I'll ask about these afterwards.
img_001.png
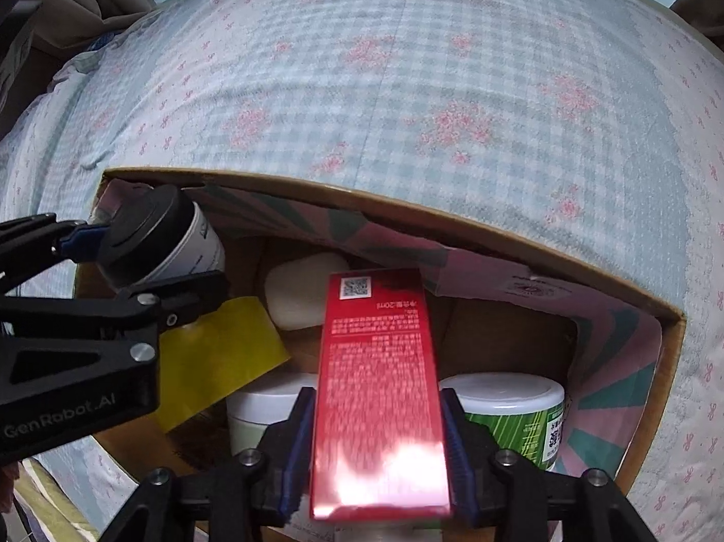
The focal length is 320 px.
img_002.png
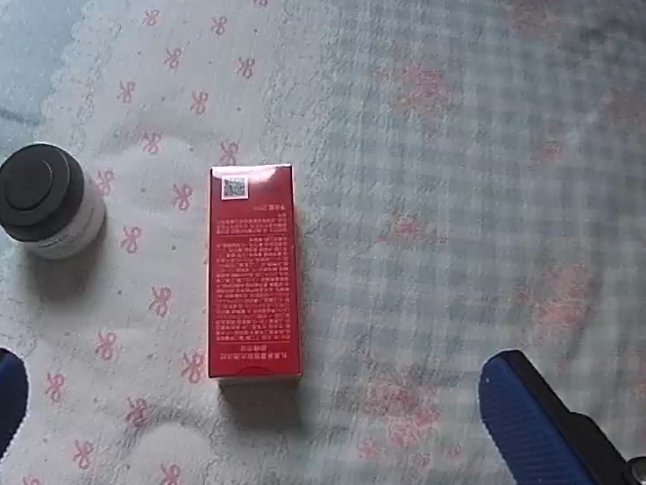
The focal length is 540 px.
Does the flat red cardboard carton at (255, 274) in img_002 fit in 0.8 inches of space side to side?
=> Nope
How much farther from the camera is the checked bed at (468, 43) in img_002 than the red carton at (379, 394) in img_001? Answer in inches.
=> 9.0 inches
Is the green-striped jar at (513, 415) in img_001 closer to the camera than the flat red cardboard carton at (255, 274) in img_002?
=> Yep
